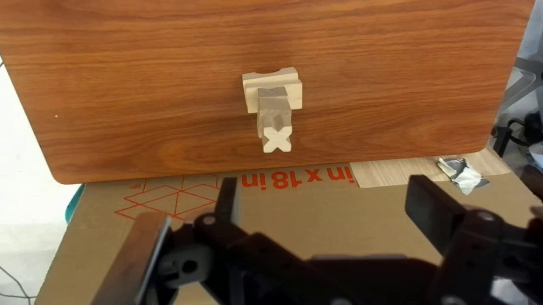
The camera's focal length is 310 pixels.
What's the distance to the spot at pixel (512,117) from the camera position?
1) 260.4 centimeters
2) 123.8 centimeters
2

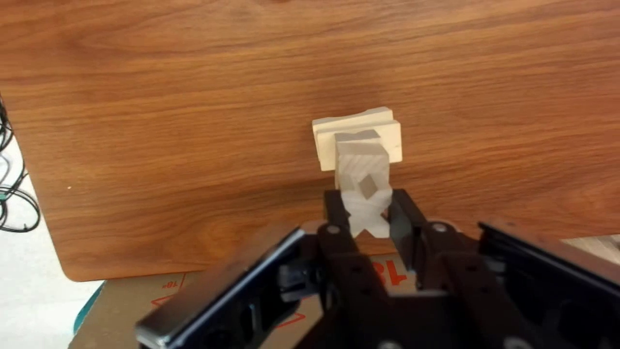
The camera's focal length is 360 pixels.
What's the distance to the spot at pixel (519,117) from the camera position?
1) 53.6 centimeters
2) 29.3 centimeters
2

